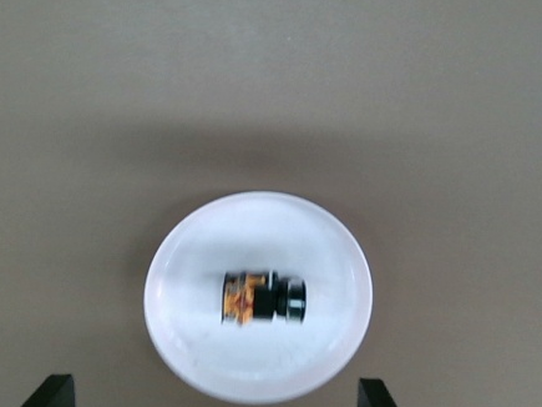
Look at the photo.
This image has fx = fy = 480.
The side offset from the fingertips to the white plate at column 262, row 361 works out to 2.2 cm right.
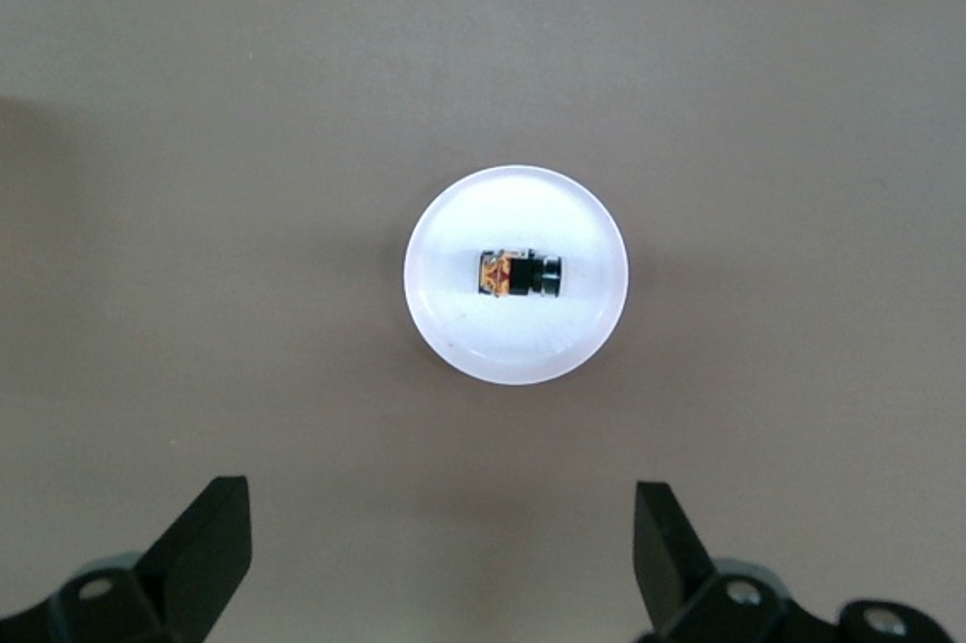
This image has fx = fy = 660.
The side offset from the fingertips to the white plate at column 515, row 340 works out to 3.5 cm right.
